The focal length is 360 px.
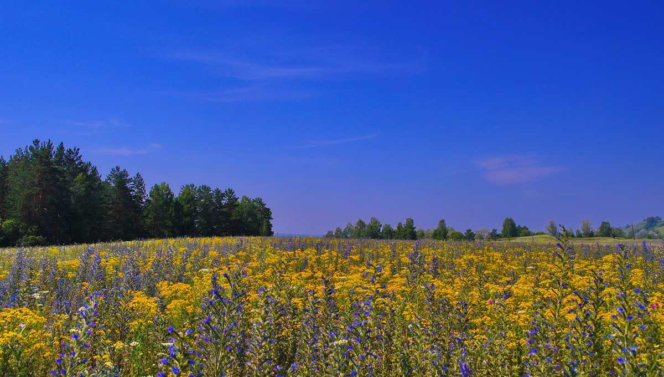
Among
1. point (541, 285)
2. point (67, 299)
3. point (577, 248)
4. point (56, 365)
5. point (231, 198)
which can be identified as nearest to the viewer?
point (56, 365)

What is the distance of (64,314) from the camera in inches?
268

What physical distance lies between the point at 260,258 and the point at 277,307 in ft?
31.6

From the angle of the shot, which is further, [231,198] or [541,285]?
[231,198]

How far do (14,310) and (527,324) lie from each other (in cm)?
847

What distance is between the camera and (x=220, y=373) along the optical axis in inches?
136

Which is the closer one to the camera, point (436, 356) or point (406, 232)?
point (436, 356)

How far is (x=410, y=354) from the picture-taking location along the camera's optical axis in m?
4.65

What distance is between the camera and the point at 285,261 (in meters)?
5.21

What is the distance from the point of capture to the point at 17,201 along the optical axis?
120 feet

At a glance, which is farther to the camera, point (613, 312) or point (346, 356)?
point (613, 312)

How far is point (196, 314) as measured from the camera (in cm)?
700

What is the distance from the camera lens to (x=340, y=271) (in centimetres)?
1233

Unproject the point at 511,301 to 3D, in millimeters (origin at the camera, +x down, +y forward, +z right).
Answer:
(2363, 7570, 3749)

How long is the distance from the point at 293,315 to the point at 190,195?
56457 mm

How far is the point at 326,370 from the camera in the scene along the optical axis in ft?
12.5

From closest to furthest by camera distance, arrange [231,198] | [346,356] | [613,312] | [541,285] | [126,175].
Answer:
1. [346,356]
2. [613,312]
3. [541,285]
4. [126,175]
5. [231,198]

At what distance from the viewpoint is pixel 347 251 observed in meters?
16.7

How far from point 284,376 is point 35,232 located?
4310 centimetres

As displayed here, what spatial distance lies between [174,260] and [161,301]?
8747 mm

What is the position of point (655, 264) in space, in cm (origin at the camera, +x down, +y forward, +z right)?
(282, 1343, 1200)

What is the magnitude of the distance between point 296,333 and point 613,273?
8643mm

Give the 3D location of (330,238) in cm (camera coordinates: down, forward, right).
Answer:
(383, 2773, -15)
